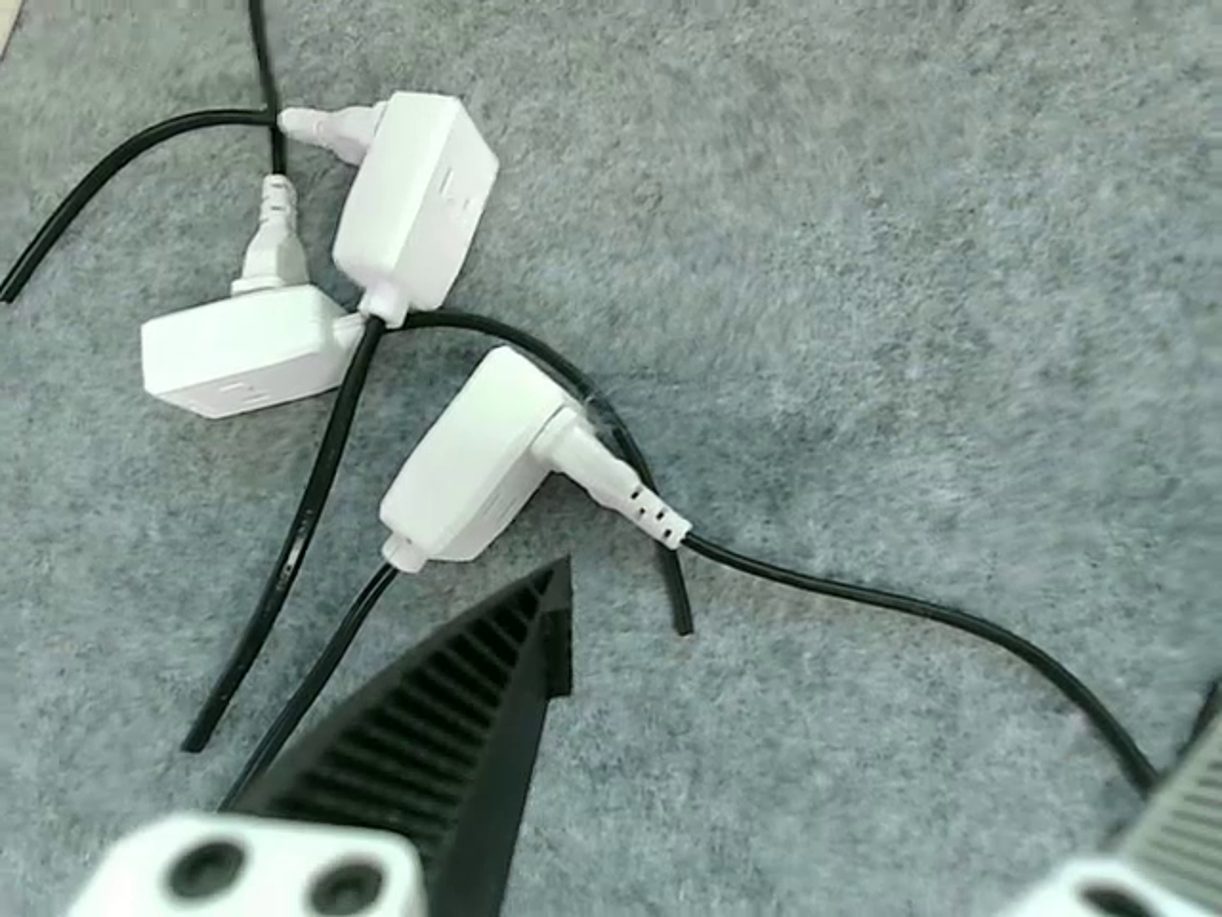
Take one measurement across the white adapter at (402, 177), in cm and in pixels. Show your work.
True span ≈ 4.9 cm
Opposite edges: (373, 105), (448, 291)
Span in the image = √((448 - 373)² + (291 - 105)²) = 201 px
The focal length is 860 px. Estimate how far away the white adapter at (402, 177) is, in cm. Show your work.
Depth = focal length × true span / span in the image = 860 × 4.9 / 201 = 21.0 cm
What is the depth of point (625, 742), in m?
0.197
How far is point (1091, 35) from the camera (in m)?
0.196
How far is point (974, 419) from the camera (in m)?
0.189
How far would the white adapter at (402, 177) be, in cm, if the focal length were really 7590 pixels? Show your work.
Depth = focal length × true span / span in the image = 7590 × 4.9 / 201 = 185.0 cm
